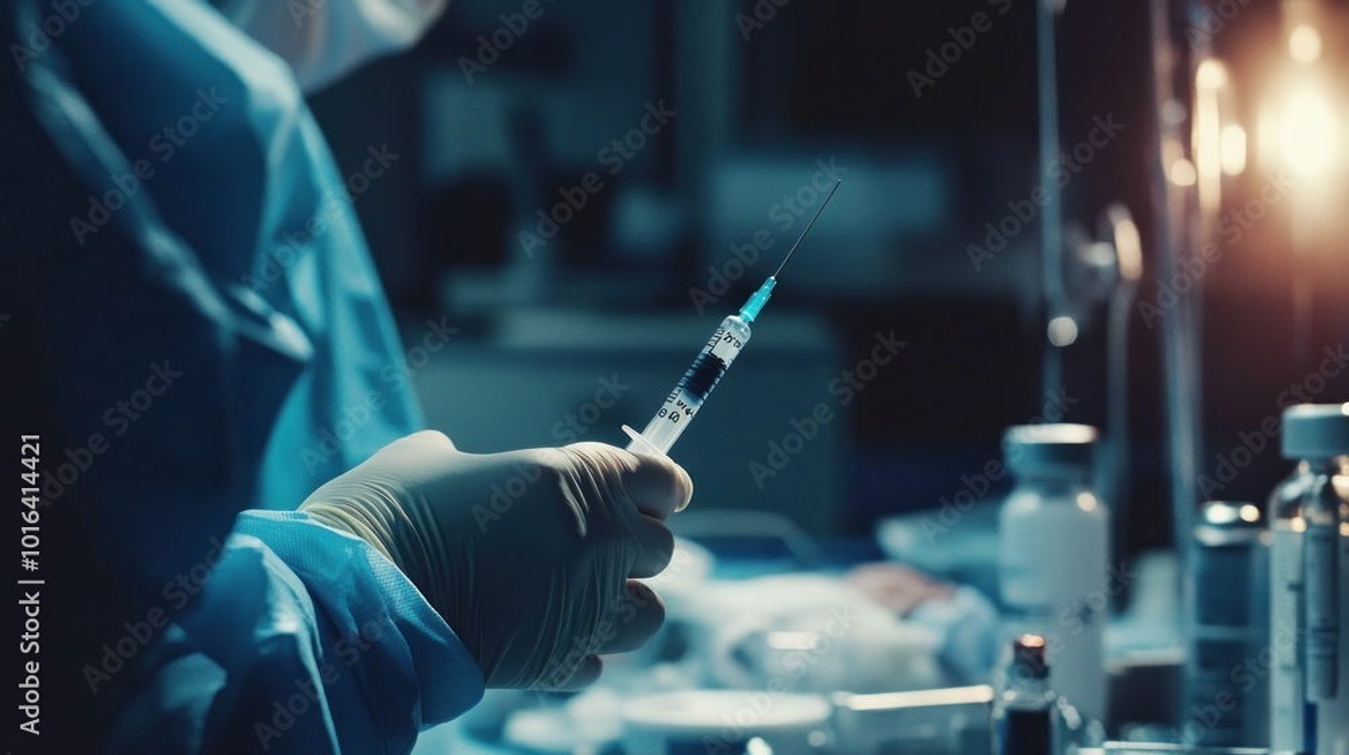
Report the longest visible dimension of the vial rubber cap at pixel (x=1048, y=446). I need it in cm. Roughly is fine. Return JSON. -> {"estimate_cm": 3}
